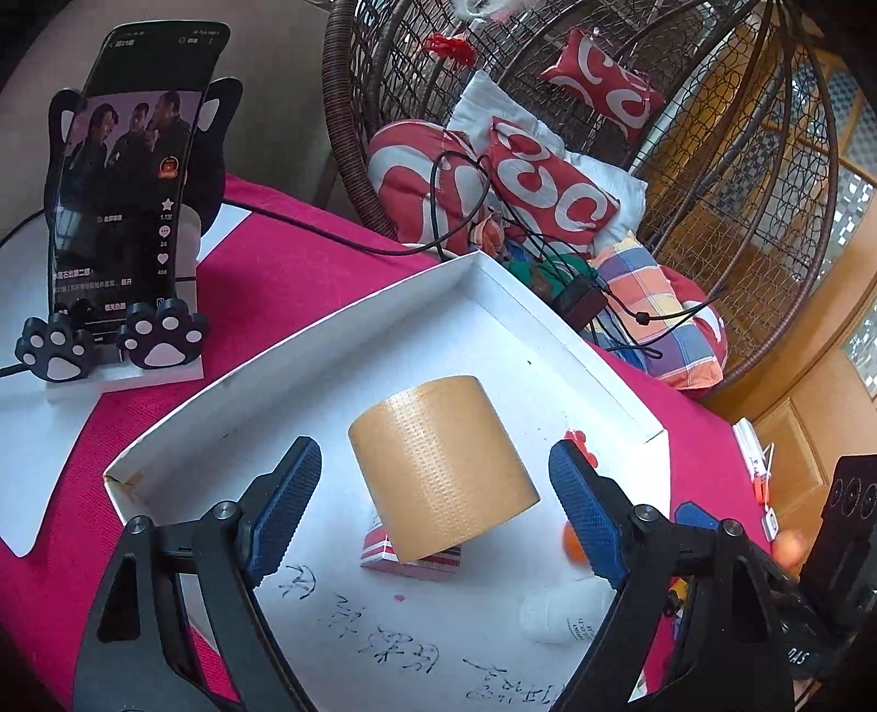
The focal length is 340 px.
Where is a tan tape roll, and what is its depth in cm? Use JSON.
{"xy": [444, 471], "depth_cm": 9.1}
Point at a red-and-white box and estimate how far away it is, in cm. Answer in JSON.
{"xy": [427, 567], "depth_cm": 11.2}
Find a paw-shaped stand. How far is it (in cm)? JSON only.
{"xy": [166, 336], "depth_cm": 11.1}
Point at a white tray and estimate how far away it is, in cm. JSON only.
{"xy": [493, 306], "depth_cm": 30.1}
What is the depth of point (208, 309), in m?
0.168
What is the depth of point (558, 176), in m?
0.644
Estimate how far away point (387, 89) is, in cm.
41.3
